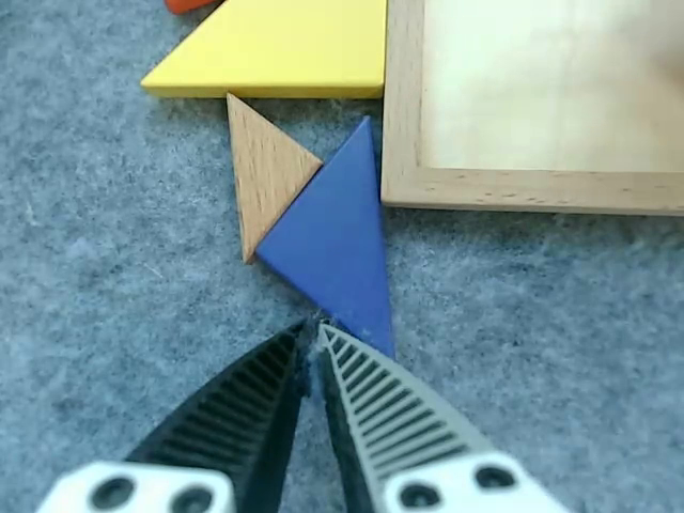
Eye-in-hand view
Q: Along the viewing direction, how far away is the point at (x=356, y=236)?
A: 12.6 centimeters
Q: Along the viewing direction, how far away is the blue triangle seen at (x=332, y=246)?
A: 12.7 centimeters
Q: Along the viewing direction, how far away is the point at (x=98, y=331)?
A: 13.9 centimeters
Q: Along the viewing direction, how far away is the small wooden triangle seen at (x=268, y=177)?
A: 13.0 centimeters
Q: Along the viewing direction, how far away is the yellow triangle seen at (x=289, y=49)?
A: 13.2 centimeters
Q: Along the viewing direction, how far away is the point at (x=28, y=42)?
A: 14.8 centimeters
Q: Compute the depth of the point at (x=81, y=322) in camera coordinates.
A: 14.0 centimeters
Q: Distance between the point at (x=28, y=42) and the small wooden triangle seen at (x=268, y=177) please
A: 9.1 centimeters
